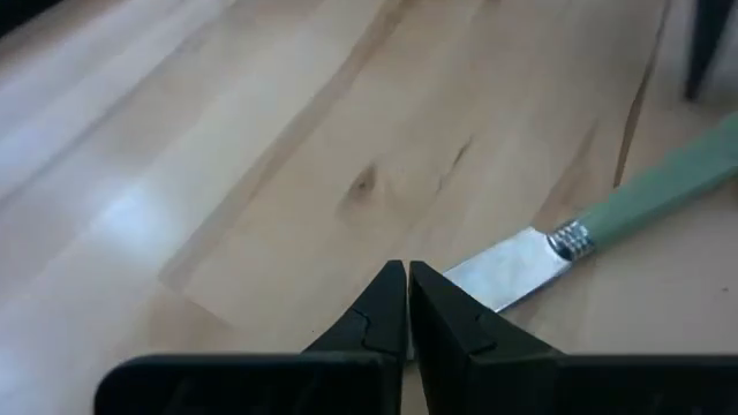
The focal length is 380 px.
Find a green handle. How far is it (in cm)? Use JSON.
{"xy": [700, 165], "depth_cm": 12.7}
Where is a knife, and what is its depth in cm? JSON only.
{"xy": [519, 264], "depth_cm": 11.8}
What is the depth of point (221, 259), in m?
0.133
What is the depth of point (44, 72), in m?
0.211
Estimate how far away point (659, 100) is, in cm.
15.1
